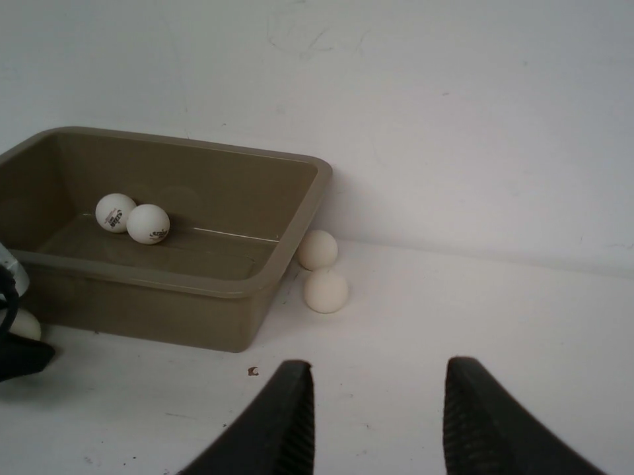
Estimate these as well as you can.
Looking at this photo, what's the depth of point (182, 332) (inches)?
19.2 in
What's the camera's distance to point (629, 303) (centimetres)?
55.2 cm
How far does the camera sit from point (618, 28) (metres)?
0.485 m
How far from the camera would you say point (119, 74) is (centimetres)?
62.2 cm
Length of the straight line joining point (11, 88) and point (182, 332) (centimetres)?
35.9 cm
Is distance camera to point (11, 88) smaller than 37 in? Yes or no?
yes
